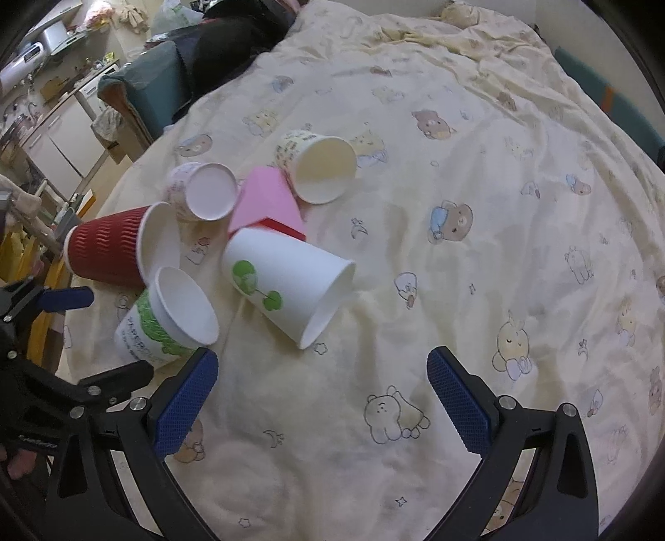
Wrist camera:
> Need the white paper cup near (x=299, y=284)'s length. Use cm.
9.7cm
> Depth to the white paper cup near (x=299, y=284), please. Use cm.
15.3cm
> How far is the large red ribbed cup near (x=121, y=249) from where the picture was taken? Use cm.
16.7cm
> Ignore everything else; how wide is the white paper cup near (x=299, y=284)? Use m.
0.055m
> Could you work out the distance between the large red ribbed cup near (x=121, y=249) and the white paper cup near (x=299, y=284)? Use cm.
15.9cm
